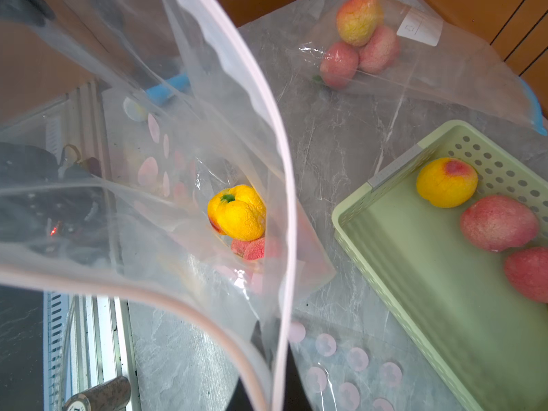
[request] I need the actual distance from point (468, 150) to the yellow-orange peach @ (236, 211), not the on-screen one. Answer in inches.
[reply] 12.2 in
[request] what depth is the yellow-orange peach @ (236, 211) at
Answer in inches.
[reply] 10.9 in
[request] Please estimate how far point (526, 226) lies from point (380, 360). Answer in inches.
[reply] 8.7 in
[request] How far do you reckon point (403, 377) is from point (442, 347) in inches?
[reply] 2.3 in
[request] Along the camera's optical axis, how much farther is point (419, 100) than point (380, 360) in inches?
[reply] 4.0 in
